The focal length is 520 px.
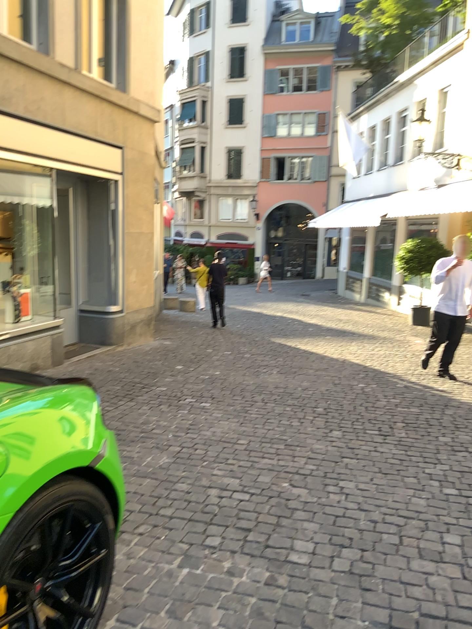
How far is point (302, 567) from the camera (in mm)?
2418

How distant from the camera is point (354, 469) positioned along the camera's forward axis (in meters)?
3.65

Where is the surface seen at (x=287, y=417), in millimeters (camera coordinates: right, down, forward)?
(457, 957, 4555)

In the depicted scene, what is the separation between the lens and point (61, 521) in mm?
1716

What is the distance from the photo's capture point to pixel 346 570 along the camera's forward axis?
2412 millimetres

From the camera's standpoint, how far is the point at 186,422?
4.32 metres

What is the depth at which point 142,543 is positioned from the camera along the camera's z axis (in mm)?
2586

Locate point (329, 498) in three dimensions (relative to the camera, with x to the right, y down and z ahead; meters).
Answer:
(0.57, 1.15, 3.16)

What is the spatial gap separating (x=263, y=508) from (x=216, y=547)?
499 millimetres

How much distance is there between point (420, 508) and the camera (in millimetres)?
3016

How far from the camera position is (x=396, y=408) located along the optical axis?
4.86 meters

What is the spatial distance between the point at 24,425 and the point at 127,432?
2585 mm

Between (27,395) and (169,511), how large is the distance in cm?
143

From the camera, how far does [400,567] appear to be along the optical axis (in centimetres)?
243

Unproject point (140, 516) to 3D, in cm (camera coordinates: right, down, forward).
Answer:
(-52, 113, 285)
